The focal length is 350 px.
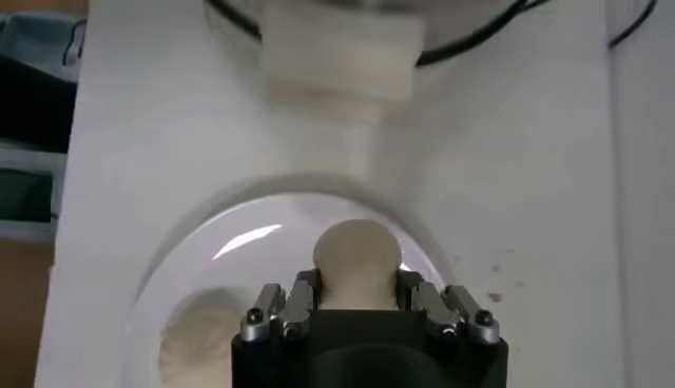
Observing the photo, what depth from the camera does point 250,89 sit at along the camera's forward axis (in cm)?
39.9

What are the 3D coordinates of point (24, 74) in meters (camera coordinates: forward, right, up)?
(0.714, -0.659, 0.252)

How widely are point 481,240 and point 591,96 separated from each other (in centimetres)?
24.6

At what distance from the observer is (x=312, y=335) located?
0.148 metres

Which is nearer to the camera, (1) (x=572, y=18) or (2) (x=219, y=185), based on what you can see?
(2) (x=219, y=185)

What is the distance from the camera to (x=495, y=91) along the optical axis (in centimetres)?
43.4

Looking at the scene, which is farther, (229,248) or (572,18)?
(572,18)

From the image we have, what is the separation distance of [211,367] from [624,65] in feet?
2.054

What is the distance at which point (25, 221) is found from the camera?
0.810 metres

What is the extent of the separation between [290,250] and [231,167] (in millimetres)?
114

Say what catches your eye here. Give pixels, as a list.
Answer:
- bun [357, 256]

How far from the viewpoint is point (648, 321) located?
0.390 meters

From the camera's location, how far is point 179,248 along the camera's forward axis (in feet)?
1.174

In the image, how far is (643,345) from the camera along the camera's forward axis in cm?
38.9

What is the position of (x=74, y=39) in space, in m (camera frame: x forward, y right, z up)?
(0.869, -0.678, 0.395)

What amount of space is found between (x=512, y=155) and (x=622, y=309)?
228mm

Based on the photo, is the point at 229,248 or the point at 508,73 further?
the point at 508,73

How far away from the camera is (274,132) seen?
39.7cm
